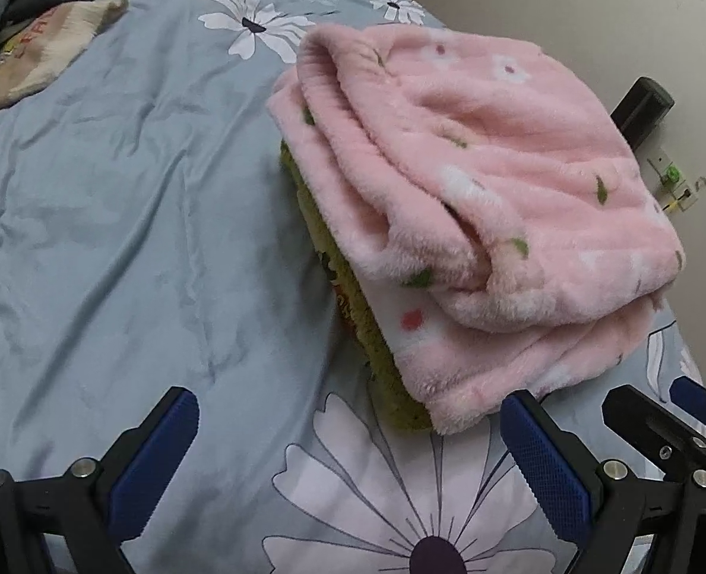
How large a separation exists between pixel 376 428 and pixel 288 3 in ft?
1.950

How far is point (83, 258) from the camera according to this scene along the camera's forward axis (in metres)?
0.192

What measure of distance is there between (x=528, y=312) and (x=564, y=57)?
162.1cm

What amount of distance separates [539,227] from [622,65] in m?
1.454

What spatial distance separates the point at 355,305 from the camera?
0.638ft

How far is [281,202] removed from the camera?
257 mm

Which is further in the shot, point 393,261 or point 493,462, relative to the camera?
point 493,462

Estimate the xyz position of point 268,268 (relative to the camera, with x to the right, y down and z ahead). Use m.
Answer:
(-0.056, -0.012, 0.234)

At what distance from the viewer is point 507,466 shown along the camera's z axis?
0.210 m

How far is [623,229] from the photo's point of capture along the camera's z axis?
0.161m

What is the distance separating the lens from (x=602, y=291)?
0.443ft

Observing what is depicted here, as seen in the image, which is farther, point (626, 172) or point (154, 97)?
point (154, 97)

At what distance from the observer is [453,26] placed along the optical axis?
161.1cm

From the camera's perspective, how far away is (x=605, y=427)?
0.801 ft

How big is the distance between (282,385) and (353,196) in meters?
0.121

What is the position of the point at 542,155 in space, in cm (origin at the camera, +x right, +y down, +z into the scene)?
(10.4, -7.0, 17.0)

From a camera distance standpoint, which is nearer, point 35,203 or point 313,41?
point 313,41

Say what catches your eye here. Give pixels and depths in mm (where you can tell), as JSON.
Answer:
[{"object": "grey floral bedcover", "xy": [73, 233], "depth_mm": 194}, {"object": "green garment", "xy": [340, 281]}]
